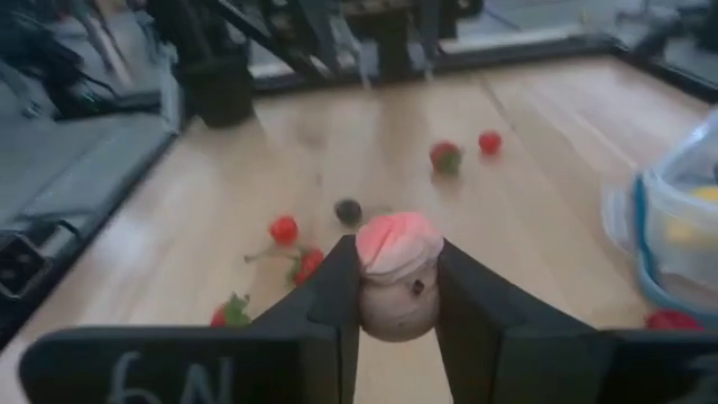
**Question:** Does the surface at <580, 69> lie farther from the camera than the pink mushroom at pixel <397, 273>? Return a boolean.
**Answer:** True

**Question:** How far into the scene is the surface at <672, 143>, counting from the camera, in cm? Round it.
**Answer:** Roughly 39cm.

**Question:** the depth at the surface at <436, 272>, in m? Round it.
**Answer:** It's roughly 0.09m from the lens.

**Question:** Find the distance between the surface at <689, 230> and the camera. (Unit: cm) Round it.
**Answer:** Somewhere near 22cm.

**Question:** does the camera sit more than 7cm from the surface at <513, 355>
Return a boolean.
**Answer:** False

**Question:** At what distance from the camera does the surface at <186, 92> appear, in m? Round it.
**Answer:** Close to 0.55m.

